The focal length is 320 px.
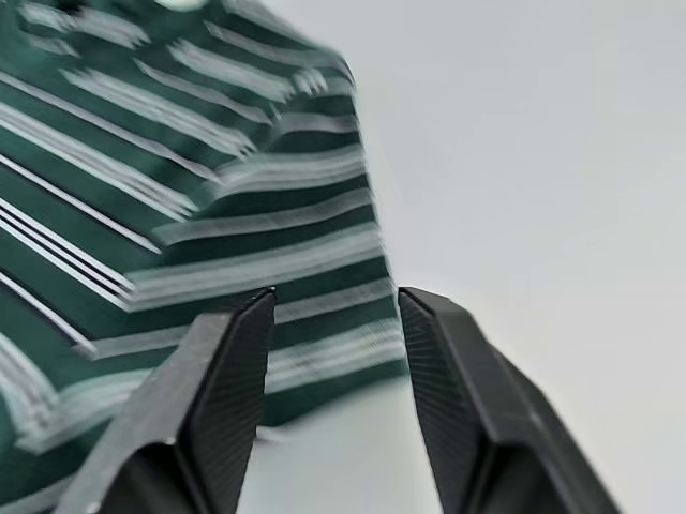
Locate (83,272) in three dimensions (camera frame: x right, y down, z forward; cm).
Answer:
(-10.0, -0.1, 12.6)

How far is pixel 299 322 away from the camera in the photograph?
0.418ft

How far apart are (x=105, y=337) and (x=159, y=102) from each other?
0.397 feet

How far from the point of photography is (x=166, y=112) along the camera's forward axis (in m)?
0.163

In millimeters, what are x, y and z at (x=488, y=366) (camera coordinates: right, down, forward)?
(27, 17, 60)

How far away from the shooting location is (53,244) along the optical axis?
0.131 metres

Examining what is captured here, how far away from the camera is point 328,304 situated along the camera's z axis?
0.433 feet

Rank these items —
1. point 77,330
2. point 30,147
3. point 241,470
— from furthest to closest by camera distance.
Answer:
point 30,147 > point 77,330 > point 241,470

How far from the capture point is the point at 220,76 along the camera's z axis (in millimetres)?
175

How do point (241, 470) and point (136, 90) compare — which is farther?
point (136, 90)

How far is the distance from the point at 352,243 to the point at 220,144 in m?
0.081

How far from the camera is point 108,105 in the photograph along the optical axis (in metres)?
0.165

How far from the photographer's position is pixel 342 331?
0.419 ft

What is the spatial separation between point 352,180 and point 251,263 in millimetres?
61

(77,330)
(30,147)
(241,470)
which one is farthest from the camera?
(30,147)

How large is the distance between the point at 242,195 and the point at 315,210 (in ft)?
0.104

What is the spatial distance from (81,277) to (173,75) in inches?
4.67

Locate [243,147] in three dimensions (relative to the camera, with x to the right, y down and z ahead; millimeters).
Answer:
(-46, -62, 156)

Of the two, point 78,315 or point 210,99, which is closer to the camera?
point 78,315

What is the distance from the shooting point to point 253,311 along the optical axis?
3.16 inches

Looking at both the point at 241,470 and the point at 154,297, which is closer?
the point at 241,470

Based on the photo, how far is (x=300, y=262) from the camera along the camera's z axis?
0.450ft

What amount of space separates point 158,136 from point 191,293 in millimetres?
86
